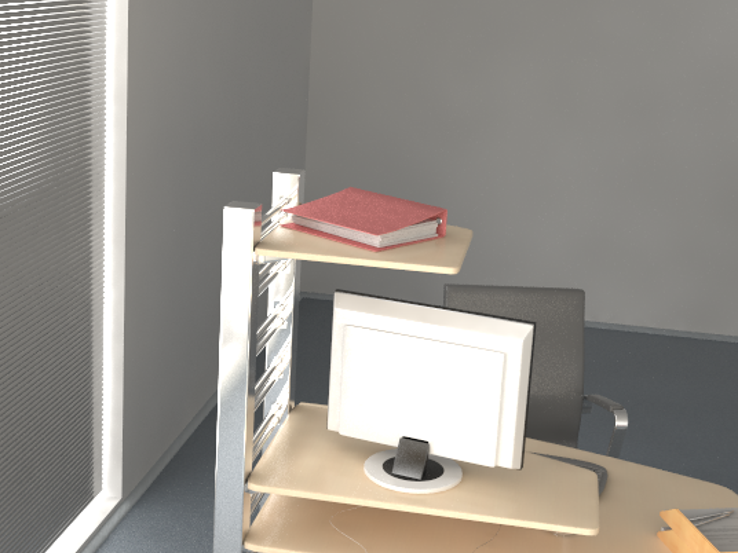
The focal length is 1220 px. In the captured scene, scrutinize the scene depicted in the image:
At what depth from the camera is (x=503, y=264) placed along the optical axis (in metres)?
7.41

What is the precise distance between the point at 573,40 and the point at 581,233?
3.74 feet

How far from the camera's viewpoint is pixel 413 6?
7.11 meters

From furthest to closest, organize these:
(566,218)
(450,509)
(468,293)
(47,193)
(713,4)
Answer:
(566,218) > (713,4) > (468,293) > (47,193) > (450,509)

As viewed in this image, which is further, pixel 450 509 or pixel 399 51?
pixel 399 51

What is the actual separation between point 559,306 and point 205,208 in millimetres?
1883

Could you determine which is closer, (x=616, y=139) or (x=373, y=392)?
(x=373, y=392)

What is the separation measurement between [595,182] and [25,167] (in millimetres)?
4239

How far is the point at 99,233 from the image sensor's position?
438 centimetres

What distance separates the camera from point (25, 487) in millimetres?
3967

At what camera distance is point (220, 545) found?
9.89 feet

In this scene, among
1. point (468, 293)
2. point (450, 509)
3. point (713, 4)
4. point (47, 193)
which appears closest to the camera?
point (450, 509)

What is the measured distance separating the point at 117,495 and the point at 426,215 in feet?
7.52

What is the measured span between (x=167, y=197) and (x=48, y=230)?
38.9 inches

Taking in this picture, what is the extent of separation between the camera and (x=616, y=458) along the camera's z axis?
11.9 feet

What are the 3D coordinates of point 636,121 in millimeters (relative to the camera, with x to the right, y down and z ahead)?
(1549, -898, 7066)

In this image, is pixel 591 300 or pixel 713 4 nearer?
pixel 713 4

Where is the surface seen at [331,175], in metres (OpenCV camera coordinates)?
(-0.23, -0.62, 7.45)

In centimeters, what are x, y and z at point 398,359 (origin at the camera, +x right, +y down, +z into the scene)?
(7, 20, 303)

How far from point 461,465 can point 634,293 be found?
4.41 m

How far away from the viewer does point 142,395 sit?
4.83 metres

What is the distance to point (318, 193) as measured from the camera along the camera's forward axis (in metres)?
7.49

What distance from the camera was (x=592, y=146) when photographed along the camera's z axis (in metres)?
7.15
